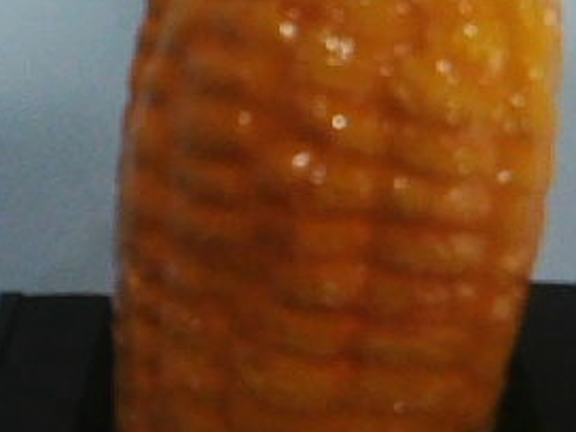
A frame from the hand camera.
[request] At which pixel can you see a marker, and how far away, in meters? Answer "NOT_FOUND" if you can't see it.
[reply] NOT_FOUND
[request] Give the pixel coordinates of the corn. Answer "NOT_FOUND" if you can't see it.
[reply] (333, 261)
